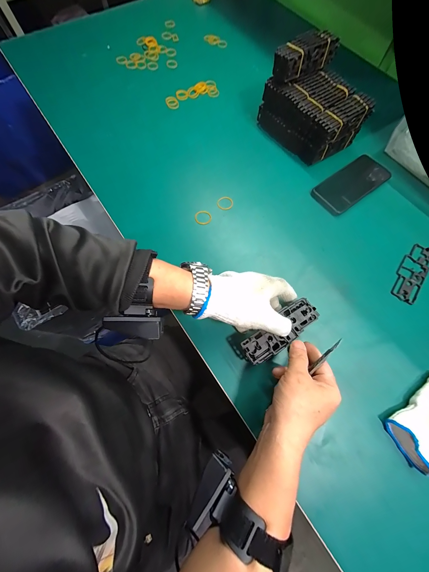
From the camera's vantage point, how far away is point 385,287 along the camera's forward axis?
0.402 m

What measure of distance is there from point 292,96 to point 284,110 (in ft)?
0.081

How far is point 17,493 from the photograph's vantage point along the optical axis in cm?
15.8

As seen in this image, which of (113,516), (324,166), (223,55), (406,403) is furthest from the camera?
(223,55)

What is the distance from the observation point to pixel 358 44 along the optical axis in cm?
79.6

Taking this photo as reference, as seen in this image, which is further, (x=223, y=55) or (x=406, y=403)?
(x=223, y=55)

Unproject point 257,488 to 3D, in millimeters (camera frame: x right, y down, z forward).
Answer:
(44, 206, 230)

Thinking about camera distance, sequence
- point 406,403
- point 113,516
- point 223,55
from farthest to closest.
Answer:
1. point 223,55
2. point 406,403
3. point 113,516

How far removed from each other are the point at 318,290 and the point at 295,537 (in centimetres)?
111.8

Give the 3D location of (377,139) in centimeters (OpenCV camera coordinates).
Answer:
(37.6, -33.8, 52.2)

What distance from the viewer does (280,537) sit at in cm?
21.3

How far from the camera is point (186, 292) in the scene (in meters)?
0.269

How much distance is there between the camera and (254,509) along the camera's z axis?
0.220m

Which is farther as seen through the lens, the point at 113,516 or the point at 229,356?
the point at 229,356

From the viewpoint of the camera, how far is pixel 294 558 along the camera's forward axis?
0.884 meters

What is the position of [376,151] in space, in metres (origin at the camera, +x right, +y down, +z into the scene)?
(0.360, -0.297, 0.503)

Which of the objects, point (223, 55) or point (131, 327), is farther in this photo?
point (223, 55)

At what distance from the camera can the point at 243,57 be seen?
2.088 feet

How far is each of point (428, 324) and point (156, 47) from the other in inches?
36.89

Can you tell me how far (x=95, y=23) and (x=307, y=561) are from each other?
1.949 meters

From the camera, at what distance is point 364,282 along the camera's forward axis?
408 mm

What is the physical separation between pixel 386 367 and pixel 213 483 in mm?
302

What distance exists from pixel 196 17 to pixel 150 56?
0.263 metres
